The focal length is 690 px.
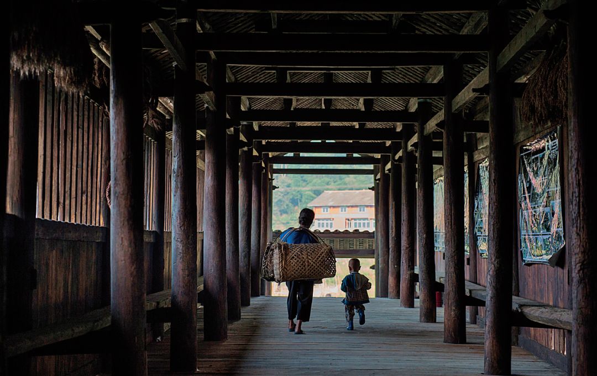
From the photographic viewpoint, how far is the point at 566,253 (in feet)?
21.4

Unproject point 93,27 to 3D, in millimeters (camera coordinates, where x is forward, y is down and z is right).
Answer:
(5668, -1324, -1690)

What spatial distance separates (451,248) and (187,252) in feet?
10.6

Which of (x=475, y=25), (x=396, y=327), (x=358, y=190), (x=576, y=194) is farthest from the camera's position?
(x=358, y=190)

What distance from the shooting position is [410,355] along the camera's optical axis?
7.41 metres

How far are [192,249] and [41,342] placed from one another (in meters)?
2.26

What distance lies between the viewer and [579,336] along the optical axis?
4.33 m

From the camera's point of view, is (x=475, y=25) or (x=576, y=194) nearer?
(x=576, y=194)

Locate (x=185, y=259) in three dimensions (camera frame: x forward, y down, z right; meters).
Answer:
(6.43, 0.67, -1.06)

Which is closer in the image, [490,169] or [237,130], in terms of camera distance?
[490,169]

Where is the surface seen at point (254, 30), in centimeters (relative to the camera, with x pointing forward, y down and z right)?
(887, -204, -57)

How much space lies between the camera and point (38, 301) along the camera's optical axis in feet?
16.6

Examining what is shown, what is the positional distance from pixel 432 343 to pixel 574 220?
13.7 ft

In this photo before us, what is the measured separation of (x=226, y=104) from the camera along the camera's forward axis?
10.1 meters

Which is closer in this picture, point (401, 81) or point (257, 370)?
point (257, 370)

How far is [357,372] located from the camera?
6406 mm

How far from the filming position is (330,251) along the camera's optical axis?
806 centimetres

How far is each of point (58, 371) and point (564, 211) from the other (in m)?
4.78

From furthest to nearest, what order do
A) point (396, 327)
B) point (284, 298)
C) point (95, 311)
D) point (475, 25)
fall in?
1. point (284, 298)
2. point (396, 327)
3. point (475, 25)
4. point (95, 311)

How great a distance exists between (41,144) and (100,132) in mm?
1543

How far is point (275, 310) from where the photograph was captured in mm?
11922

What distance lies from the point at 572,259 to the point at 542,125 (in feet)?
9.36

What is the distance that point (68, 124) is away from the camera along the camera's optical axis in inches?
233
